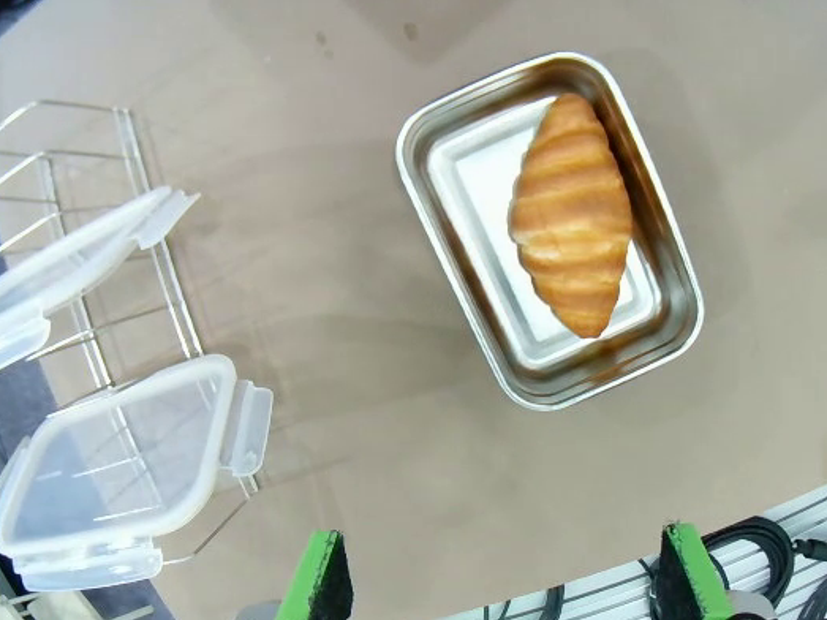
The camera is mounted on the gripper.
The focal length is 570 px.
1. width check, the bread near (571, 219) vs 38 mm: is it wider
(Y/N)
Y
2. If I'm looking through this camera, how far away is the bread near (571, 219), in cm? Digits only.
31.1
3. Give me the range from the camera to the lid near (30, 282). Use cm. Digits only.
34.2
